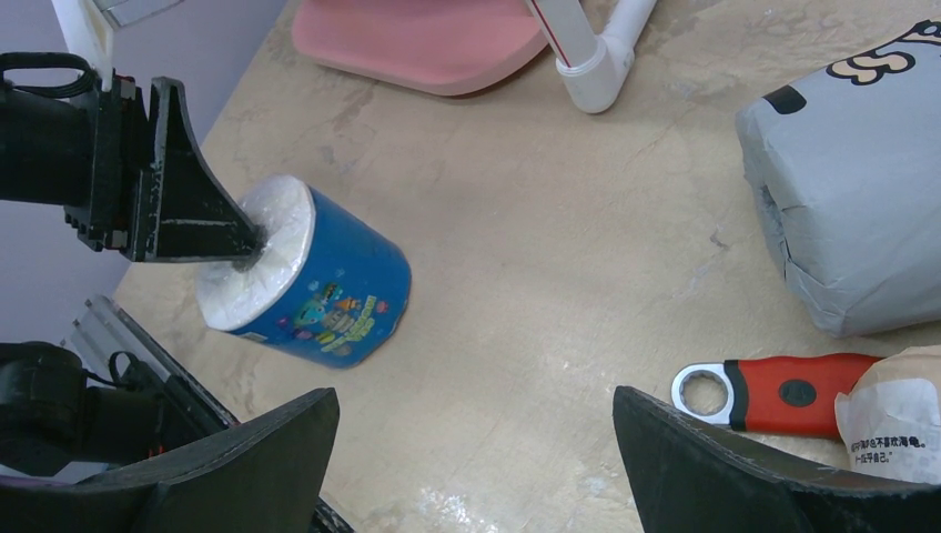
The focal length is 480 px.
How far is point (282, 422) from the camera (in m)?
0.103
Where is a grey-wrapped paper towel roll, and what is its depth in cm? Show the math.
Position in the image: (841, 132)
Endpoints: (838, 61), (838, 335)
Size in pixels = 335 − 61 = 274 px
Real size ≈ 10.5 cm
Distance = focal length × real size / size in pixels = 480 × 10.5 / 274 = 18.4 cm
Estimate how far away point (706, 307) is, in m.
0.262
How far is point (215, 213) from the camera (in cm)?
29.0
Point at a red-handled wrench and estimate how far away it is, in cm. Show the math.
Position in the image: (782, 388)
Endpoints: (775, 356), (775, 432)
Size in pixels = 432 − 356 = 76 px
Real size ≈ 3.5 cm
Distance = focal length × real size / size in pixels = 480 × 3.5 / 76 = 22.1 cm
